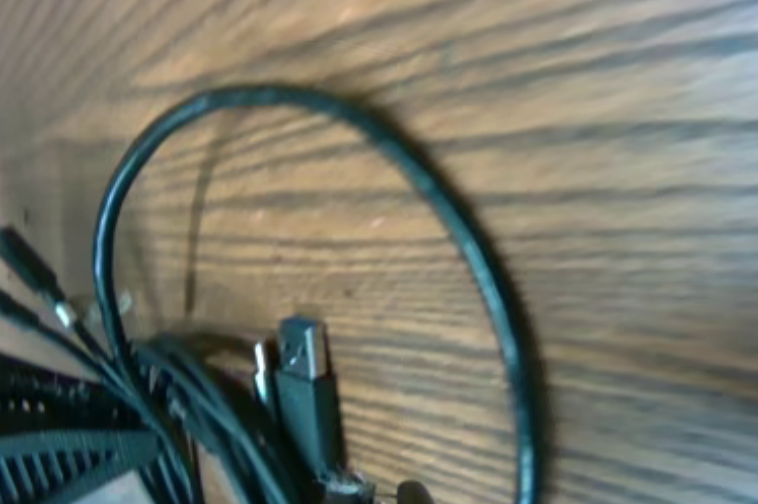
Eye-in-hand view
Let me know the depth of the small connector at (305, 379).
A: 0.16 m
B: 0.23 m
=> A
How long is the small connector at (305, 379) in reality, in m? Roughly is fine.
=> 0.04 m.
